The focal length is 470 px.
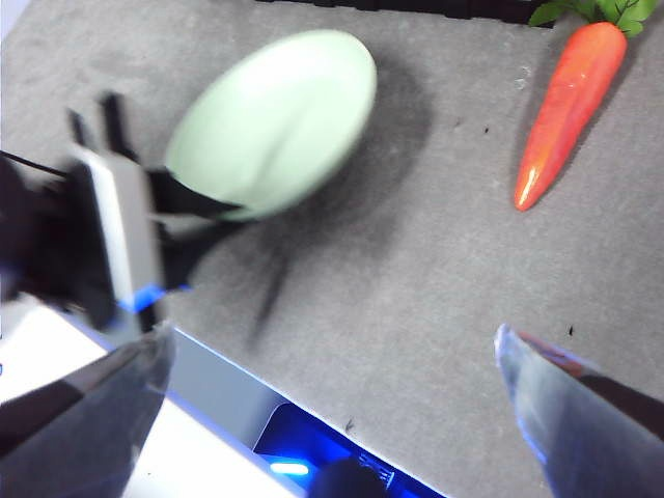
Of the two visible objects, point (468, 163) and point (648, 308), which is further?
point (468, 163)

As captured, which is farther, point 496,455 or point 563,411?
point 496,455

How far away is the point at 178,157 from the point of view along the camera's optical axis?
42.4cm

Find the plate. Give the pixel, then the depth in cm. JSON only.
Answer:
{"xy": [275, 119], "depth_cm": 42.5}

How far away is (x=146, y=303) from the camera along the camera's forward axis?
27.0cm

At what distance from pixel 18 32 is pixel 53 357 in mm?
562

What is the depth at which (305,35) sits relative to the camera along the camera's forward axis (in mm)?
408

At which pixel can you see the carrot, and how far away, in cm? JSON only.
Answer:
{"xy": [565, 109], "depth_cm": 31.9}

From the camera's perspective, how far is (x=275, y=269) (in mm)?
398

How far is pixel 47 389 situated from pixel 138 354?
0.066ft

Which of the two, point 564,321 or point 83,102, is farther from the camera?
point 83,102

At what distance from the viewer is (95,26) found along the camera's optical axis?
64.2cm

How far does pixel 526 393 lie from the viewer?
0.375 ft

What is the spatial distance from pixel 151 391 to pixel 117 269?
16.8 cm

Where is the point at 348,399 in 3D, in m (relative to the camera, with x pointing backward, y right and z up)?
(-0.339, 0.006, -0.110)

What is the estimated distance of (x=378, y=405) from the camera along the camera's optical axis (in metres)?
0.33

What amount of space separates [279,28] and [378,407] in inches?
15.60

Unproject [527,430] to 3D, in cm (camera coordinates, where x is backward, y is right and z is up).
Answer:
(-11.5, 4.6, -4.5)

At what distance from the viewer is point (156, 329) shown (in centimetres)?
28.6
